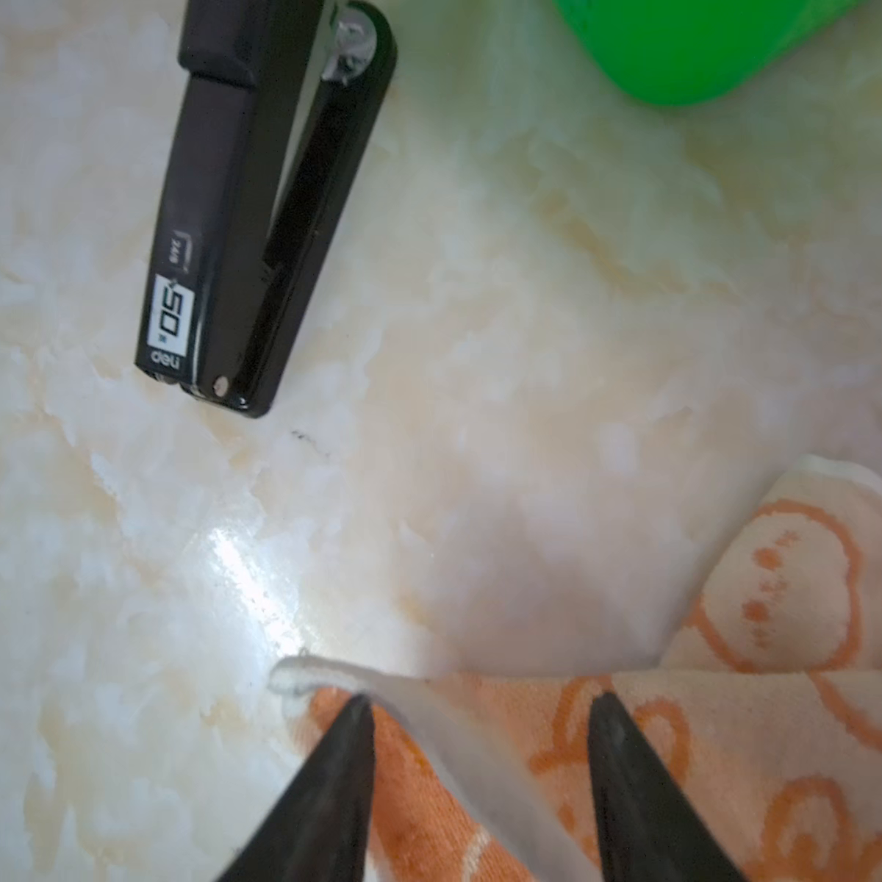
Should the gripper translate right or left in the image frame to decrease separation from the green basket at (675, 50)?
Right

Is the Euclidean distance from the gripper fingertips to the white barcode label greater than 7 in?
No

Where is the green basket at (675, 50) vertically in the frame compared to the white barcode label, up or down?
Up

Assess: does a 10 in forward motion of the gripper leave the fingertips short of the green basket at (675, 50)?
No

